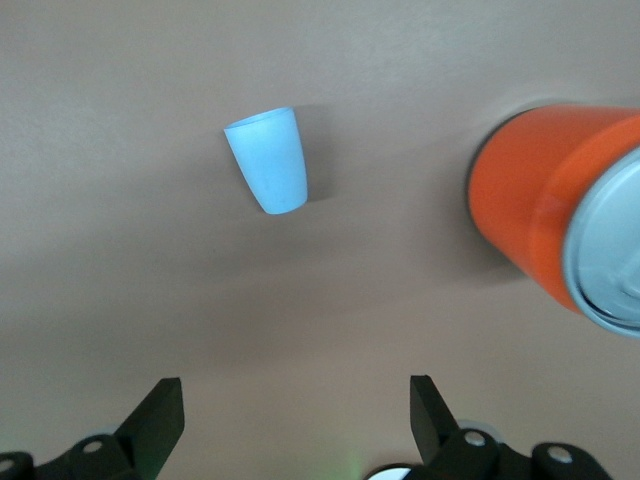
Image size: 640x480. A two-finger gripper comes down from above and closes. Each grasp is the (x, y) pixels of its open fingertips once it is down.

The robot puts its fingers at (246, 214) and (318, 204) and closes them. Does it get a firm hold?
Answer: No

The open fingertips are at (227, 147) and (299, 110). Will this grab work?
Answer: Yes

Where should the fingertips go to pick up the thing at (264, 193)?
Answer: [[237, 175], [312, 154]]

